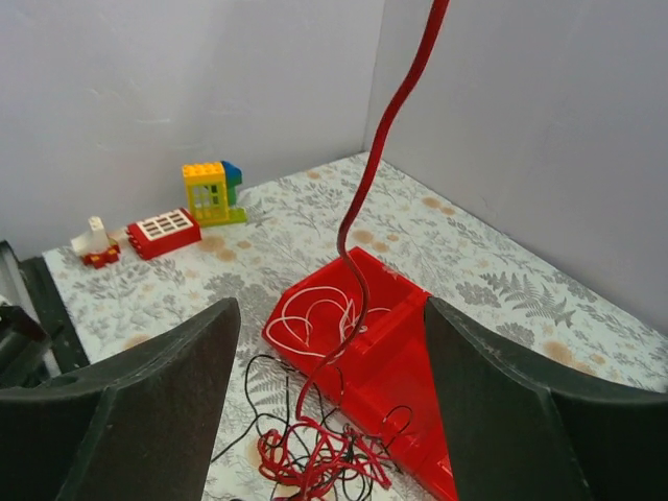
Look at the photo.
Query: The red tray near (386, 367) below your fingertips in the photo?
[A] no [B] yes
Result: [B] yes
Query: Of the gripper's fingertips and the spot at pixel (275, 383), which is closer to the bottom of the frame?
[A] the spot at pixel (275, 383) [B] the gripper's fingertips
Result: [A] the spot at pixel (275, 383)
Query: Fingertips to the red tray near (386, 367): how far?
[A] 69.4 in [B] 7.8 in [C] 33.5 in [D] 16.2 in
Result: [D] 16.2 in
